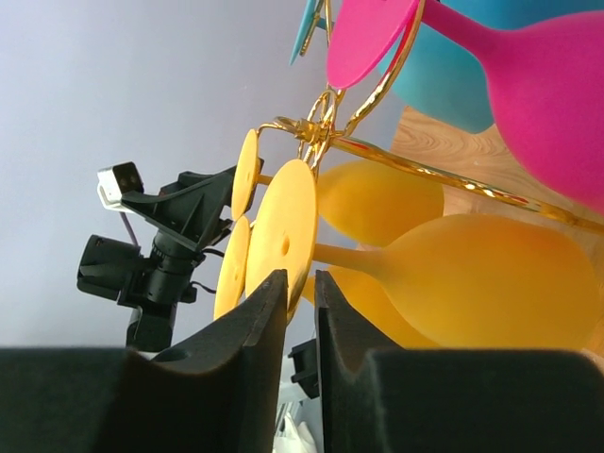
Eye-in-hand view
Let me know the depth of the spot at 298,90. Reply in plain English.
Along the camera's viewing axis, the spot at 298,90 is 82.3 cm out.
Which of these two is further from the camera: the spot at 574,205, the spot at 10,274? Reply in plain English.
For the spot at 574,205 versus the spot at 10,274, the deeper object is the spot at 10,274.
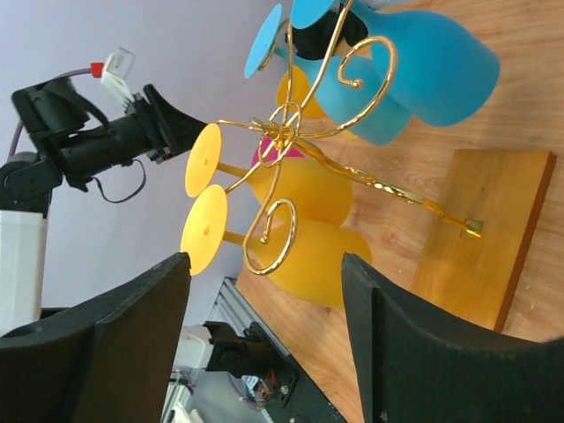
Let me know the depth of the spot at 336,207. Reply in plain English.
Along the camera's viewing axis, the spot at 336,207 is 41.2 cm out.
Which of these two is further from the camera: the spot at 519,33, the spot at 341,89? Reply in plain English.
For the spot at 519,33 versus the spot at 341,89, the deeper object is the spot at 519,33.
